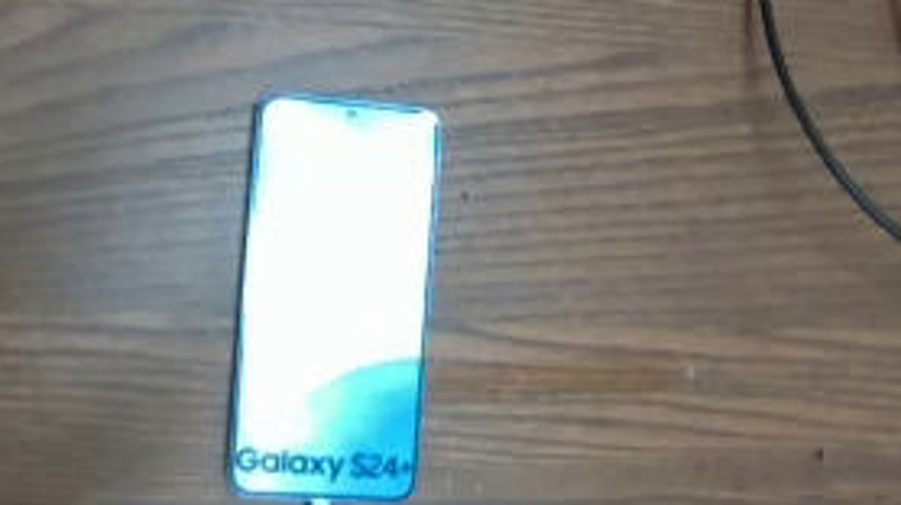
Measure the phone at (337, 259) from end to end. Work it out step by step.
Real size ≈ 15.7 cm
Opposite edges: (320, 498), (349, 101)
Size in the image = √((349 − 320)² + (498 − 101)²) = 398 px
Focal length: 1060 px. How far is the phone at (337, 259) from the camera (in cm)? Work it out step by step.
Distance from the camera = focal length × real size ÷ size in the image = 1060 × 15.7 ÷ 398 = 41.8 cm
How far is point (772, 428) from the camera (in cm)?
46.0
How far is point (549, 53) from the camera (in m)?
0.450
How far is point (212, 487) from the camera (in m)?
0.412
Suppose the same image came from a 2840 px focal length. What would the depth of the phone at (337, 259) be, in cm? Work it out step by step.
Distance from the camera = focal length × real size ÷ size in the image = 2840 × 15.7 ÷ 398 = 112.0 cm
